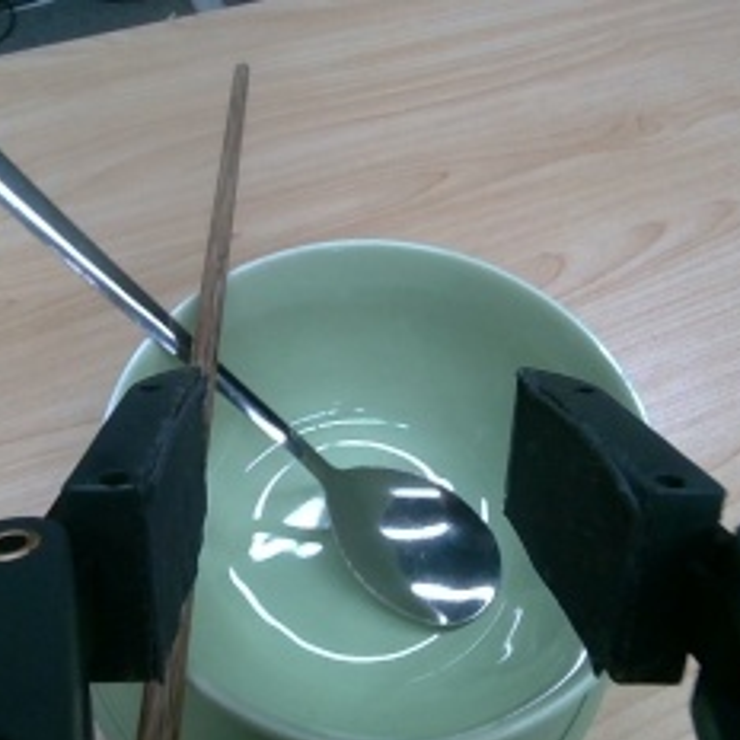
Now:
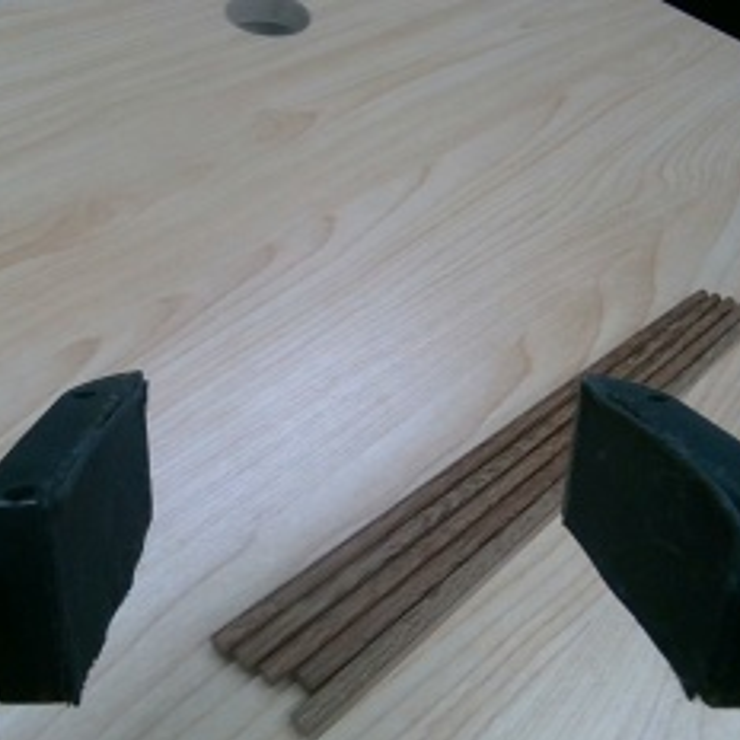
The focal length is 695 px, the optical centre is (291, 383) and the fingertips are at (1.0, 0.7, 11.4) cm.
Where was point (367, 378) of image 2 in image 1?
out of view
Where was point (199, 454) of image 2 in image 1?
out of view
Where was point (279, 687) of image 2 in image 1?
out of view
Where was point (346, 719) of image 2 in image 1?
out of view
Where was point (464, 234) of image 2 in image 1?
out of view
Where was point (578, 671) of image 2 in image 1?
out of view
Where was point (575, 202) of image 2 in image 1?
out of view
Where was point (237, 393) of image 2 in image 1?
out of view
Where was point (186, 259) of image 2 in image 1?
[736, 173]
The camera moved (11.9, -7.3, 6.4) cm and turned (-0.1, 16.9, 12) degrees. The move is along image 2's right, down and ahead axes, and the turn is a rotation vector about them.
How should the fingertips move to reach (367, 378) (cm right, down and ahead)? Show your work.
Same point in image 1: out of view, so can't triangulate
Depth ≈ 25.4 cm
Right of the camera = (x - centre x) × depth / focal length = (367 - 291) × 25.4 / 695 = 2.8 cm
Down from the camera = (y - centre y) × depth / focal length = (378 - 383) × 25.4 / 695 = -0.2 cm
Offset = (right, down, depth) - fingertips = (2.8, -0.2, 25.4) - (1.0, 0.7, 11.4) = (1.8, -0.9, 14.0) cm
Would closing now pinch that exact spot? no
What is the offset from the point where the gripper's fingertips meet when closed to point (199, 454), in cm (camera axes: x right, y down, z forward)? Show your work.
Same point in image 1: out of view, so can't triangulate
Depth ≈ 22.8 cm
Right of the camera = (x - centre x) × depth / focal length = (199 - 291) × 22.8 / 695 = -3.0 cm
Down from the camera = (y - centre y) × depth / focal length = (454 - 383) × 22.8 / 695 = 2.3 cm
Offset = (right, down, depth) - fingertips = (-3.0, 2.3, 22.8) - (1.0, 0.7, 11.4) = (-4.0, 1.6, 11.4) cm
Would closing now pinch that exact spot? no
